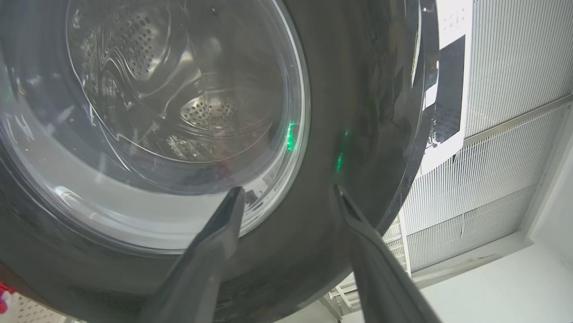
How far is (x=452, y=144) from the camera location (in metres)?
0.274

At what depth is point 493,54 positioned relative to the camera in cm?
115.7
